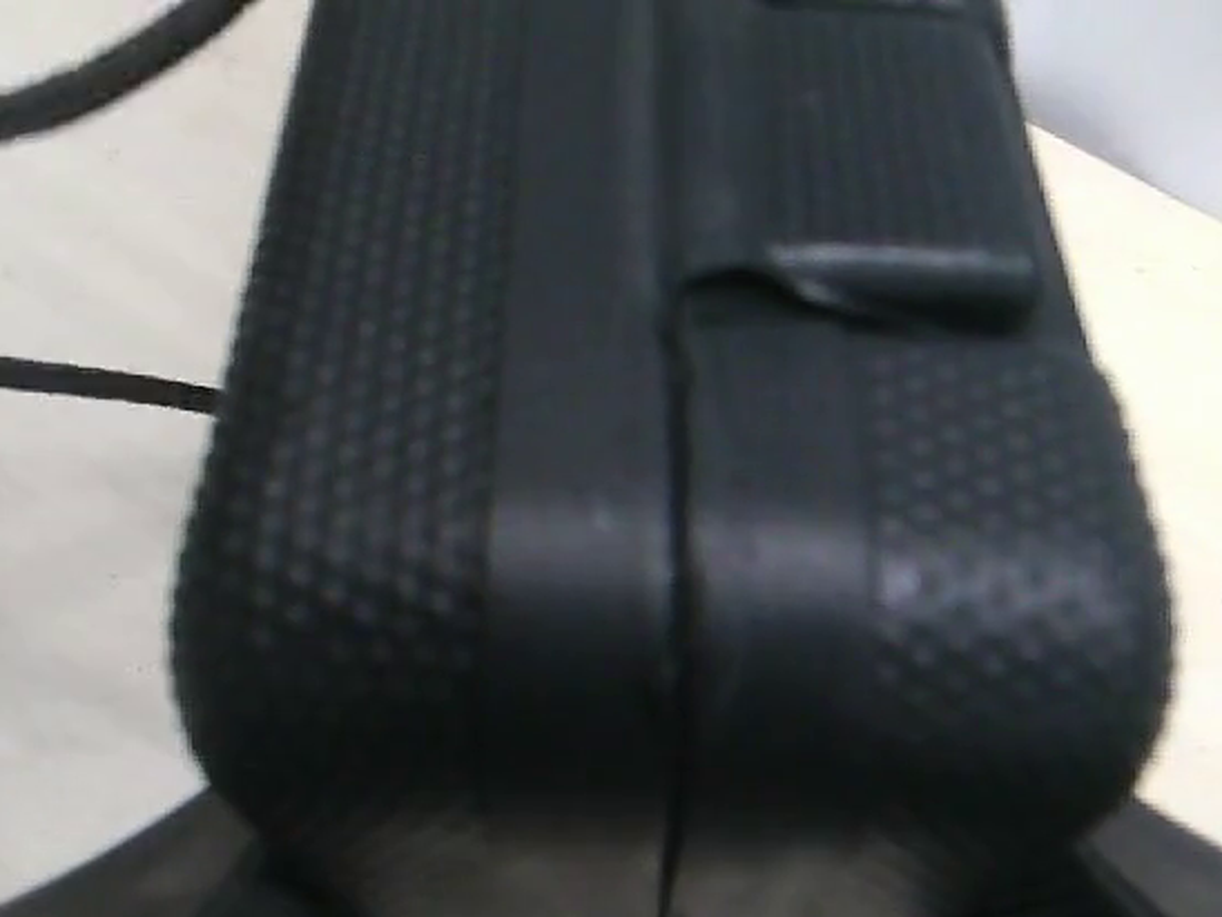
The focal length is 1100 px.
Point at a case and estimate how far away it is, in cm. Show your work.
Position in the image: (665, 445)
Edge pixels: (186, 535), (1156, 535)
Span in pixels = 1156 - 186 = 970 px
Physical span ≈ 5.2 cm
Depth = focal length * physical span / span in pixels = 1100 * 5.2 / 970 = 5.9 cm
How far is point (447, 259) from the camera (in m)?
0.064
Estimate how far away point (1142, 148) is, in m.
0.468
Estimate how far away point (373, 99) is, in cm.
6.9
